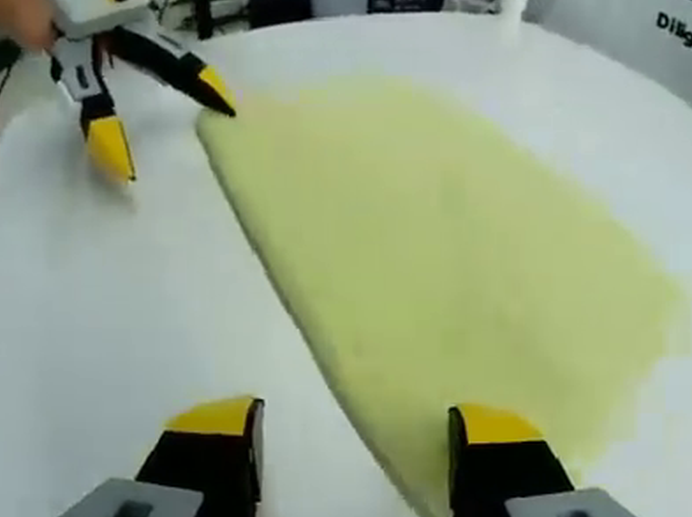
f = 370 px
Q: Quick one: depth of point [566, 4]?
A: 1617mm
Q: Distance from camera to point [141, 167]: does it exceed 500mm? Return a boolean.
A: false
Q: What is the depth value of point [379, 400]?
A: 136mm
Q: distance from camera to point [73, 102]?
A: 368mm
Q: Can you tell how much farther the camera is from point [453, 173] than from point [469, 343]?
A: 93mm
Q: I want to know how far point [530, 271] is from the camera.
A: 183mm
